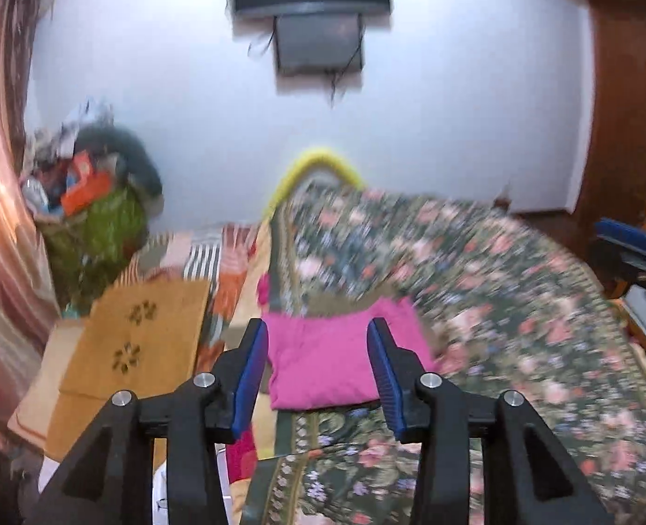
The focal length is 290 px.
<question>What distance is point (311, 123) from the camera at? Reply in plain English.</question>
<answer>Looking through the camera, point (311, 123) is about 50.4 inches away.</answer>
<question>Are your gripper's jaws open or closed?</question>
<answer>Open.</answer>
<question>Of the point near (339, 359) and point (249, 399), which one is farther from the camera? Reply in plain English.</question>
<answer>Of point (249, 399) and the point near (339, 359), the one with the larger depth is the point near (339, 359).</answer>
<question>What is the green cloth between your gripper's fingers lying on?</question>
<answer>The cloth is pink, on floral fabric.</answer>
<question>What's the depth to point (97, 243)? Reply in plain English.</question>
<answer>Point (97, 243) appears at a camera distance of 38.4 inches.</answer>
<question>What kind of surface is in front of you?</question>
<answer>It looks like a bed covered with a dark green flowery spread, near a pale wall.</answer>
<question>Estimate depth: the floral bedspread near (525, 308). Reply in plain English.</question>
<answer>From the look of it, the floral bedspread near (525, 308) is 16.1 inches from the camera.</answer>
